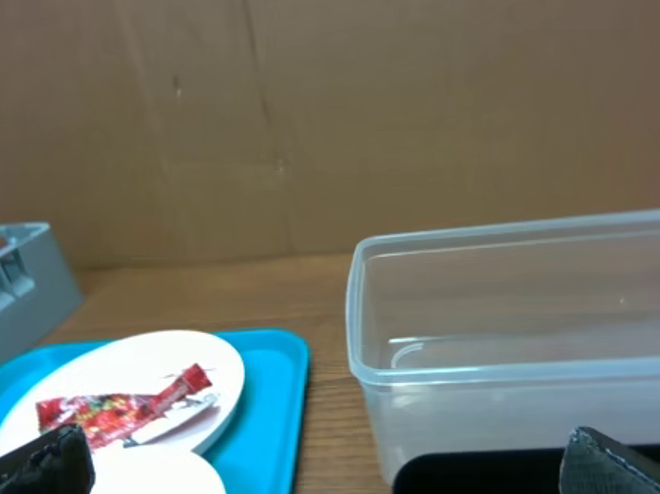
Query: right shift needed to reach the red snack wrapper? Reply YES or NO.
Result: NO
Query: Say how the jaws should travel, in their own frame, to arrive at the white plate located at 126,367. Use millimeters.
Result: 177 to the left, then 187 down, then 288 forward
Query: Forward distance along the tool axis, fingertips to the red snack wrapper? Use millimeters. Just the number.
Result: 213
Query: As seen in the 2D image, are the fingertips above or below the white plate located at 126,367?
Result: below
